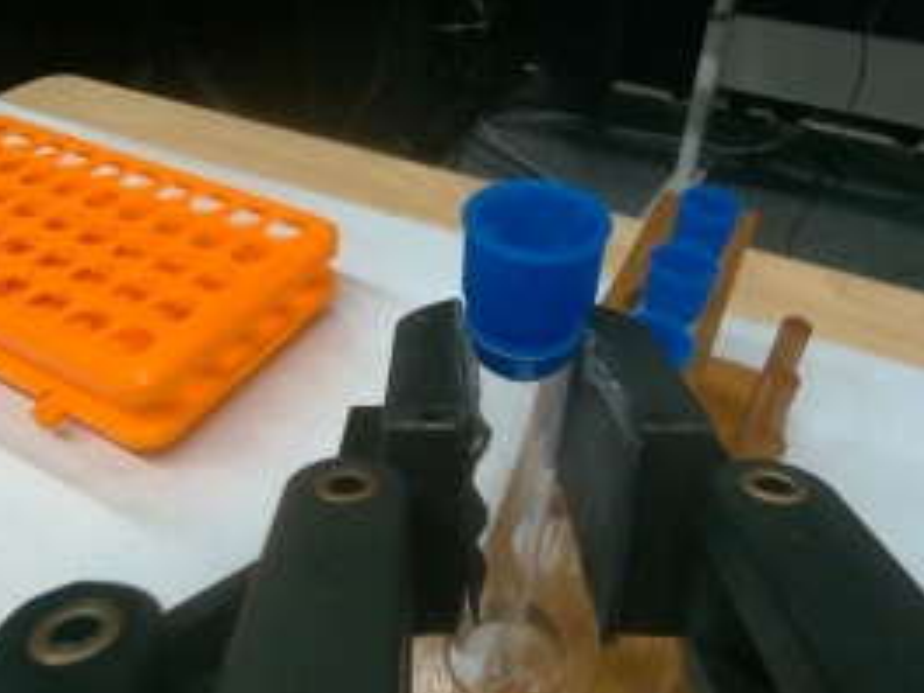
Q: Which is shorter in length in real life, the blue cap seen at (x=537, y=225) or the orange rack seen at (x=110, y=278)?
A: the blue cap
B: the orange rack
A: A
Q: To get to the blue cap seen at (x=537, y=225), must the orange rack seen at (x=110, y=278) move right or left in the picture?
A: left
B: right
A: B
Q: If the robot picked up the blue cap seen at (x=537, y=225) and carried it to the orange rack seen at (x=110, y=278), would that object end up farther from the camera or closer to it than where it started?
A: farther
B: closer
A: A
